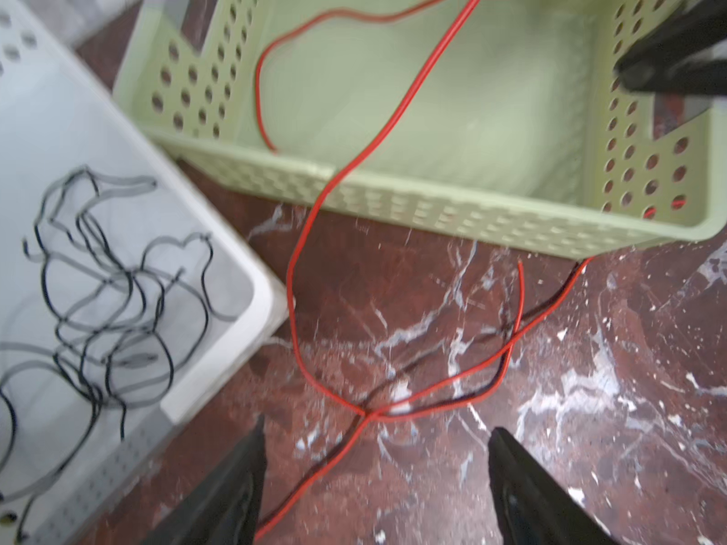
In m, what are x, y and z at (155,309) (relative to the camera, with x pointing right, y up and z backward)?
(-0.141, -0.024, -0.216)

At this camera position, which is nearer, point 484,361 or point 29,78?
point 484,361

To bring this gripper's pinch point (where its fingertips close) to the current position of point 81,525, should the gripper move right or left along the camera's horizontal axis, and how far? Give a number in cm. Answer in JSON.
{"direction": "left", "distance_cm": 11.4}

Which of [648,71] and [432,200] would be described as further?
[432,200]

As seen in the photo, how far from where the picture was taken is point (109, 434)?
204mm

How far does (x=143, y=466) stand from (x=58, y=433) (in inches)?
5.11

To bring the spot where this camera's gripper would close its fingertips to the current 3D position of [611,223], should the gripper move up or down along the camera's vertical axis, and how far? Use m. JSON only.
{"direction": "up", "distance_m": 0.071}

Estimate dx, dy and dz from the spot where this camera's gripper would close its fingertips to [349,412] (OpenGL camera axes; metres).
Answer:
(-0.013, -0.037, -0.111)

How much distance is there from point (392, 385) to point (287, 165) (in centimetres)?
14.4

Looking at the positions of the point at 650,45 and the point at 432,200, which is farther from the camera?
the point at 432,200

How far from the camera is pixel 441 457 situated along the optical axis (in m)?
0.20

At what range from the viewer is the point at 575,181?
0.22 metres

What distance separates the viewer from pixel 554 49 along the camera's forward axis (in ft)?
0.77

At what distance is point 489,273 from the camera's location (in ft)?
0.70

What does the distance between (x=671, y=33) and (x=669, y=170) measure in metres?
0.09

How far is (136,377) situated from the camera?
0.21 meters

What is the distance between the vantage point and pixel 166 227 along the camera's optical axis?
22.5cm

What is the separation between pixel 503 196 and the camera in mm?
137

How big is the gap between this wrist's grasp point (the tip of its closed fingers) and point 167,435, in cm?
9.2

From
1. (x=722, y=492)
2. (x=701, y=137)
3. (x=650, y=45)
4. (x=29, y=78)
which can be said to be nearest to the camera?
(x=650, y=45)

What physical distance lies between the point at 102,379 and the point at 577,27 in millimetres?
425

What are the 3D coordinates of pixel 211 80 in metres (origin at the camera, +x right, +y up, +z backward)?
(-0.099, 0.118, -0.204)

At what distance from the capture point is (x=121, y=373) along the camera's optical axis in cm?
21.0

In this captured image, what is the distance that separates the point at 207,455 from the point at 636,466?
28.0 cm

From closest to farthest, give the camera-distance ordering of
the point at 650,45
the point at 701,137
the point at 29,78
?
1. the point at 650,45
2. the point at 701,137
3. the point at 29,78

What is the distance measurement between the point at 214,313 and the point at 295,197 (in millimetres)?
92

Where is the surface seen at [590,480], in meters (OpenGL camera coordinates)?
(0.147, -0.126, -0.191)
